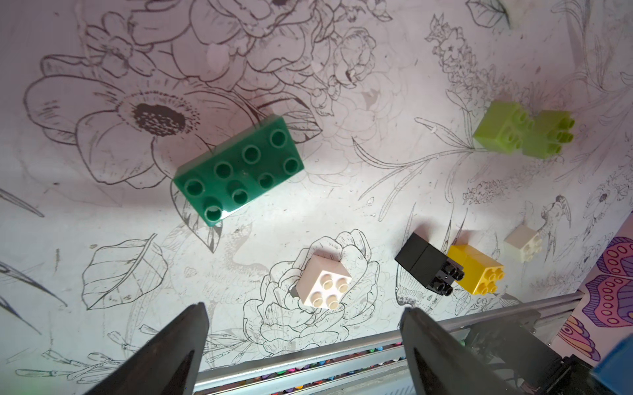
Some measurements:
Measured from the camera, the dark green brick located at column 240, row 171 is 12 centimeters away.
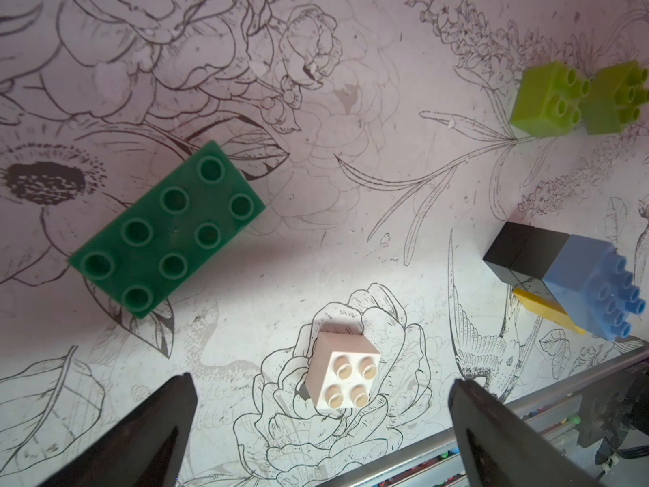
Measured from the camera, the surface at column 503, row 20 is 16 centimeters away.
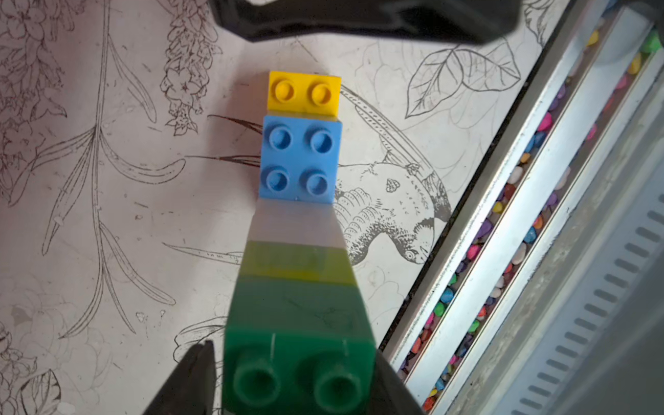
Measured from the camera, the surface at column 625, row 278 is 26 centimeters away.
